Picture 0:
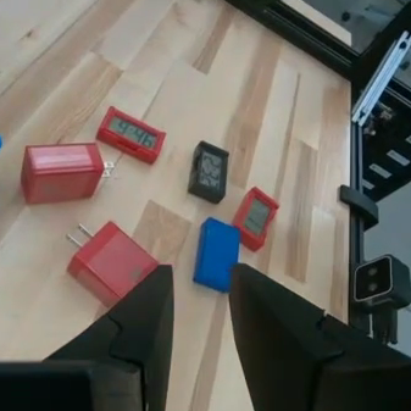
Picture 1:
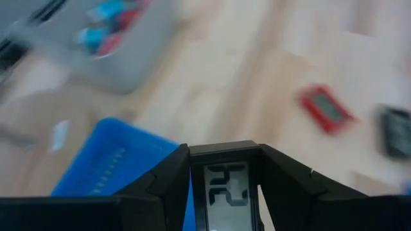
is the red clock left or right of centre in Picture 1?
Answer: Right
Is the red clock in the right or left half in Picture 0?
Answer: Left
